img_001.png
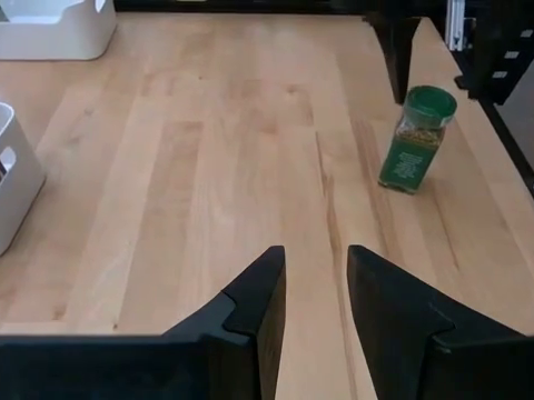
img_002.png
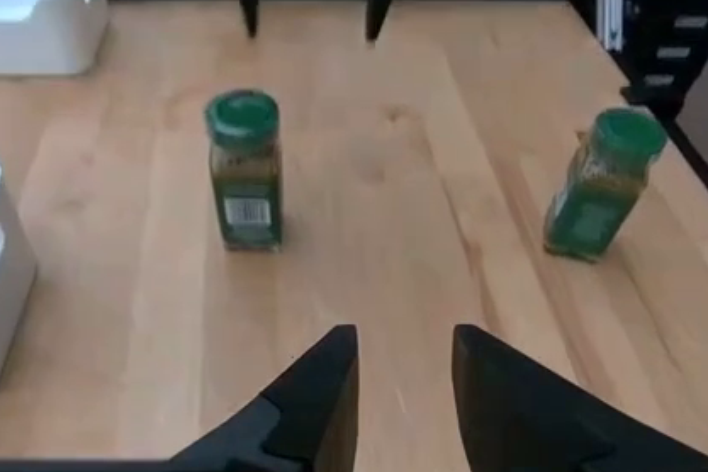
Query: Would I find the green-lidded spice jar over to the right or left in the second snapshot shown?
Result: left
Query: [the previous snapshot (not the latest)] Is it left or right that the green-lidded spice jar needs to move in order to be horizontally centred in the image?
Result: left
